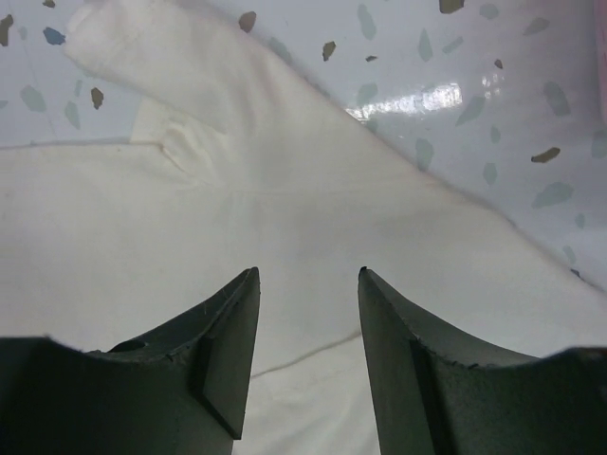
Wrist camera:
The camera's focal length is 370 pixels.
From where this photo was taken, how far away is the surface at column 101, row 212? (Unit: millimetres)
248 millimetres
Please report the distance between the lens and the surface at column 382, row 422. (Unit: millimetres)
103 millimetres
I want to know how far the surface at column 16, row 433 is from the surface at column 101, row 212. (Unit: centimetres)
24.6 centimetres
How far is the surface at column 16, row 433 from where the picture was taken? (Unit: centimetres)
3.3 centimetres
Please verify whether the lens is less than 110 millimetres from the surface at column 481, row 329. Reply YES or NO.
NO
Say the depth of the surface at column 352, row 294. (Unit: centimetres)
23.3 centimetres
